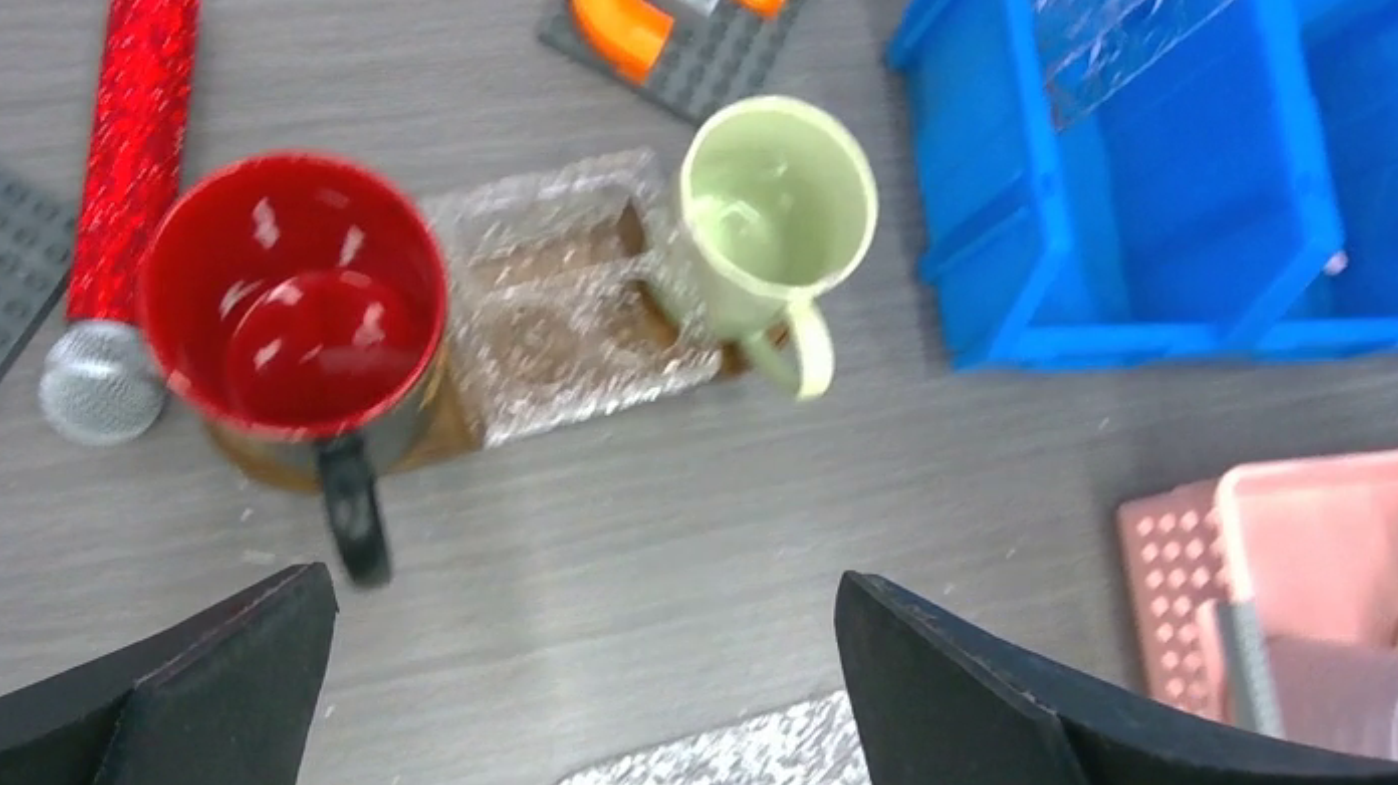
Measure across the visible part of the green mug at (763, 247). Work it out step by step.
Real size ≈ 10.9 cm
Edge pixels: (736, 343), (805, 103)
Size in the image = √((805 - 736)² + (343 - 103)²) = 250 px
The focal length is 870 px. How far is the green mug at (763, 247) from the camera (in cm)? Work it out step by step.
Depth = focal length · real size / size in the image = 870 · 10.9 / 250 = 37.9 cm
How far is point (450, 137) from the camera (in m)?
0.47
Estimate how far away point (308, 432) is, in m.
0.29
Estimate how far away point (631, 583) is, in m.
0.45
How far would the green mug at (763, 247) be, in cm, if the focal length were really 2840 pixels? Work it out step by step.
Depth = focal length · real size / size in the image = 2840 · 10.9 / 250 = 123.8 cm
